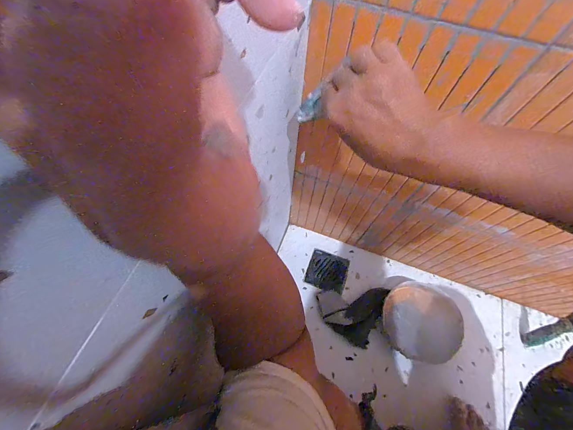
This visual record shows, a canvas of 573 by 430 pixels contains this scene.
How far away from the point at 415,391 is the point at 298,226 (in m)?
0.527

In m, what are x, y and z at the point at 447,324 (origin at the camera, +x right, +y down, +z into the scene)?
(0.427, 0.290, 0.679)

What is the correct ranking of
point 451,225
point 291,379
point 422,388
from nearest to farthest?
point 291,379, point 451,225, point 422,388

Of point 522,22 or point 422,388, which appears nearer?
point 522,22

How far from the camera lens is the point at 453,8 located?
24.0 cm

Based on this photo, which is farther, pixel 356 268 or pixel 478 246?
pixel 356 268

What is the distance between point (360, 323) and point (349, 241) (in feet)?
0.750

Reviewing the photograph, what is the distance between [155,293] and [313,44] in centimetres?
32.4

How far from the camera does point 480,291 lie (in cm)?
75.4

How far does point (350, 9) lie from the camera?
27.1 cm

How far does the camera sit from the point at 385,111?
222 mm

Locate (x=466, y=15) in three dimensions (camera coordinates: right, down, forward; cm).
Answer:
(16.9, -18.8, 24.0)

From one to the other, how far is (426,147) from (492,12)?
0.462ft

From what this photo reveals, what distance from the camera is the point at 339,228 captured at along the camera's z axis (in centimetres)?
73.9

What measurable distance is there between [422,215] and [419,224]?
3.9 centimetres

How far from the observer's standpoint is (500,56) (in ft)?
0.841

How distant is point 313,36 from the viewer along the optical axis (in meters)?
0.309

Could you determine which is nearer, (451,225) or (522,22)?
(522,22)

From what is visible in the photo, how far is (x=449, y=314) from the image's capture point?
681 mm

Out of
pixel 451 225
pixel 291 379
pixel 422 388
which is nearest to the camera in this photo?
pixel 291 379

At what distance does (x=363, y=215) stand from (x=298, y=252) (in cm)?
24.1

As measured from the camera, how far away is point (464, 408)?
1.998 ft

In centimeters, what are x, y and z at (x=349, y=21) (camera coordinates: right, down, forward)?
(7.0, -21.2, 28.0)
